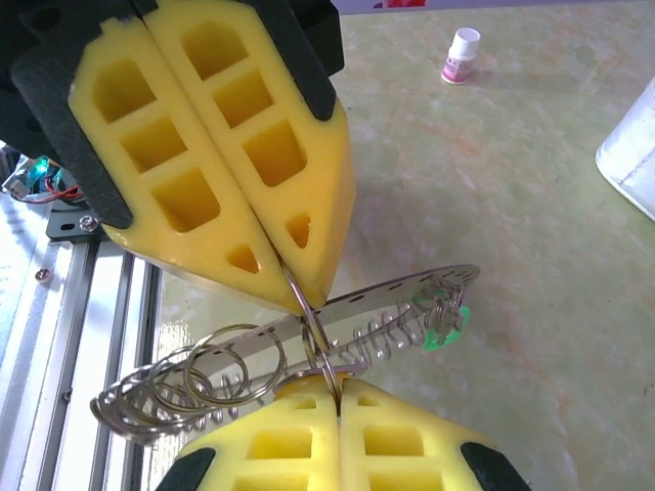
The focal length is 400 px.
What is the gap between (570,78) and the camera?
461mm

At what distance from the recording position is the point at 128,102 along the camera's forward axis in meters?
0.080

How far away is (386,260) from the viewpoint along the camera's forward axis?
1.053 feet

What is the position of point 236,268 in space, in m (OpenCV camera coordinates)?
(-0.018, 0.004, 0.075)

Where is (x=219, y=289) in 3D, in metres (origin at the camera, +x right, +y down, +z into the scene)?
(-0.023, 0.009, 0.083)

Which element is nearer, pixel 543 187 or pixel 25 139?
pixel 25 139

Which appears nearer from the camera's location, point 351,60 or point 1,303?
point 1,303

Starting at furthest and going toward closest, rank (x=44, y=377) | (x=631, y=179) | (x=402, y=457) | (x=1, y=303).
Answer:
(x=631, y=179) → (x=1, y=303) → (x=44, y=377) → (x=402, y=457)

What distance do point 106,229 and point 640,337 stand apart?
355 mm

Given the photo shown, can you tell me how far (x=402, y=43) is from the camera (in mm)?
487

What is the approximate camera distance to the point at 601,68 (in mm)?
474

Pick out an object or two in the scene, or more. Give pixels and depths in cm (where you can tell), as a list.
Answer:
- flat grey toothed metal keyring (394, 297)
- aluminium rail (51, 308): 28.9 cm
- tiny green-headed key (447, 329)

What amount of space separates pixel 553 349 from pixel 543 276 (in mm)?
60

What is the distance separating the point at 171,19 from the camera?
7.5 centimetres

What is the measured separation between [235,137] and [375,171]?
0.306m

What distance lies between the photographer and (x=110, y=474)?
23.7 centimetres

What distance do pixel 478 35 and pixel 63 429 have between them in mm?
491

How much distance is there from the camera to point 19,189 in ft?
1.087
